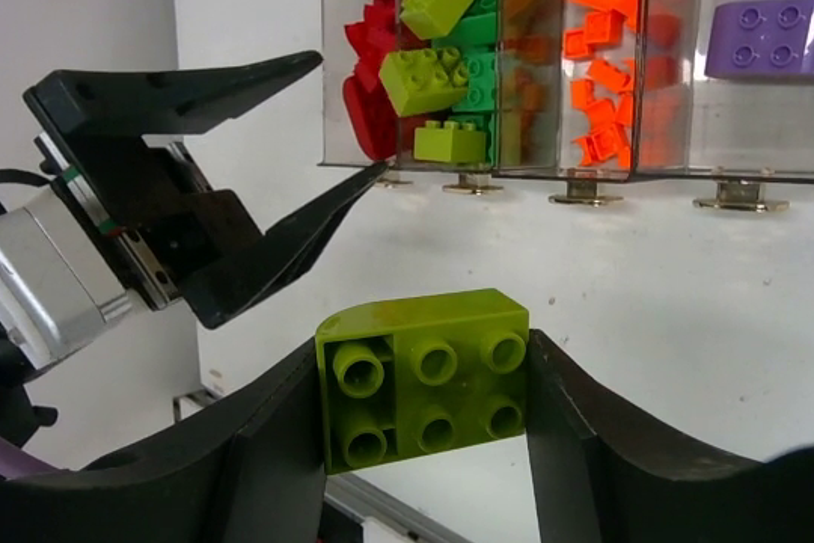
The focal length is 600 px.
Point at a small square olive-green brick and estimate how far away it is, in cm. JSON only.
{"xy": [451, 142], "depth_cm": 34.5}
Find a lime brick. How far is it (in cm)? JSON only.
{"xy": [434, 9], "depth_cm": 31.7}
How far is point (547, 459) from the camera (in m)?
0.10
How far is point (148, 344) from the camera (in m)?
0.80
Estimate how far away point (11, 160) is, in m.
0.66
